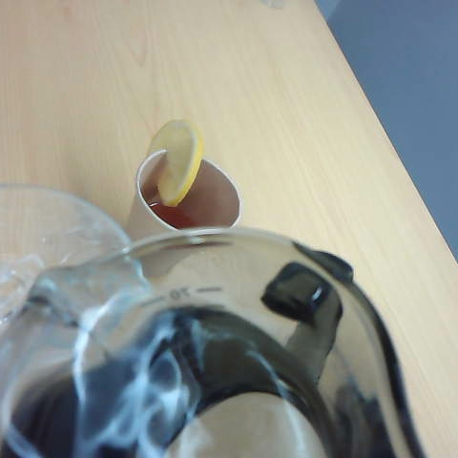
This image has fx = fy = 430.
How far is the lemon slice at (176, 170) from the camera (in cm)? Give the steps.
Actual span ≈ 6.3 cm
Opposite edges: (176, 120), (176, 205)
Apparent span = 205 − 120 = 85 px
Distance = focal length × actual span ÷ apparent span = 430 × 6.3 ÷ 85 = 31.9 cm
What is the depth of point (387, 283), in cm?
50.6
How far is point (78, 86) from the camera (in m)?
0.43
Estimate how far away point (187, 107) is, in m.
0.49
